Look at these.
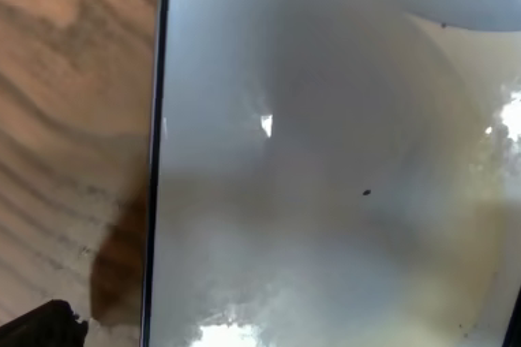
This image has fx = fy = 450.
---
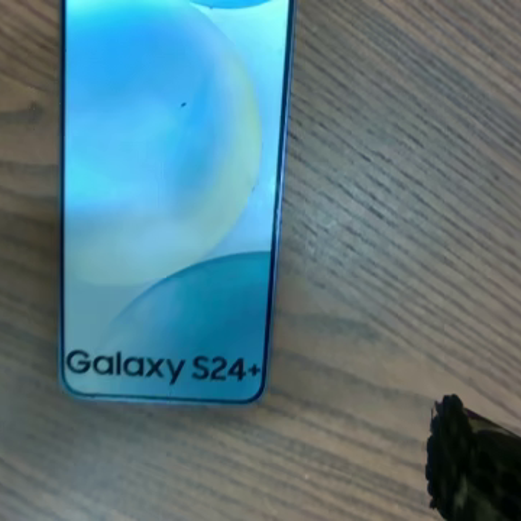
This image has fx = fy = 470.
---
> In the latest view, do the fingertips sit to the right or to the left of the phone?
Right.
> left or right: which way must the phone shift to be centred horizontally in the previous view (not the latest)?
Left.
